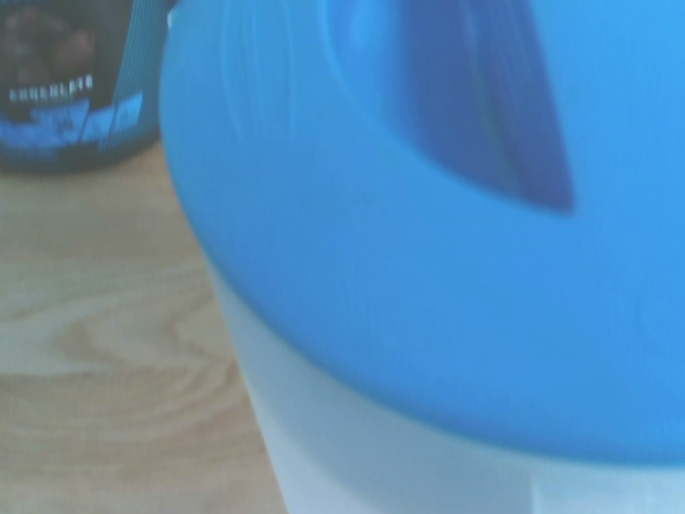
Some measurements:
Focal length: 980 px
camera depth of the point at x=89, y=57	377 millimeters
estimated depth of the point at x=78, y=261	401 millimeters
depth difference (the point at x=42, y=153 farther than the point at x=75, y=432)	54 millimeters
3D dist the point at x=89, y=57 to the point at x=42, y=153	55 millimeters
